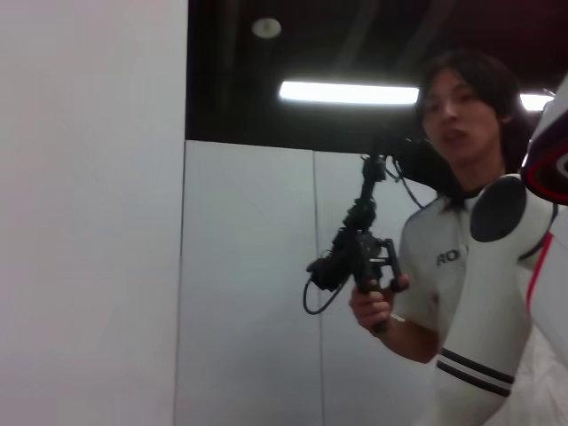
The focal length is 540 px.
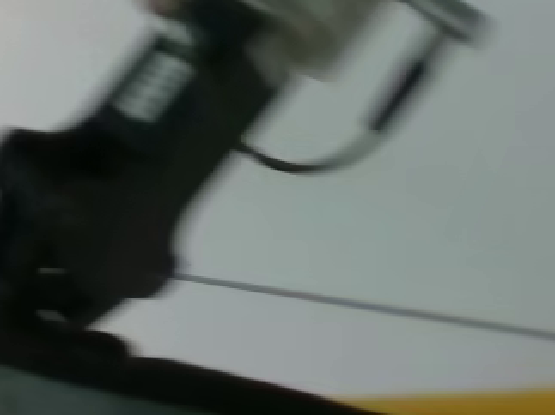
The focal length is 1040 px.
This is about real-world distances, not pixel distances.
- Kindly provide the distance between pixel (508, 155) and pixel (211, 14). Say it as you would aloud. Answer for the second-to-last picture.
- two hundred forty-seven centimetres
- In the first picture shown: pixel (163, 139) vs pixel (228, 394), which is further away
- pixel (228, 394)
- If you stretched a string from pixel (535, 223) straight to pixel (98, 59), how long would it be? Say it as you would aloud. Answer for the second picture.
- thirty-nine centimetres
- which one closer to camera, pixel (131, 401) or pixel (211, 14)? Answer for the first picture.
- pixel (131, 401)
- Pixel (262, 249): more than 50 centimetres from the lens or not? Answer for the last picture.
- yep
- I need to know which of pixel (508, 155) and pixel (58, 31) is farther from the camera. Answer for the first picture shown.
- pixel (508, 155)
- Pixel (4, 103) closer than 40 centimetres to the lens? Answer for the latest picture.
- nope
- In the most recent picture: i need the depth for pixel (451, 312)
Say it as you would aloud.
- sixty-three centimetres
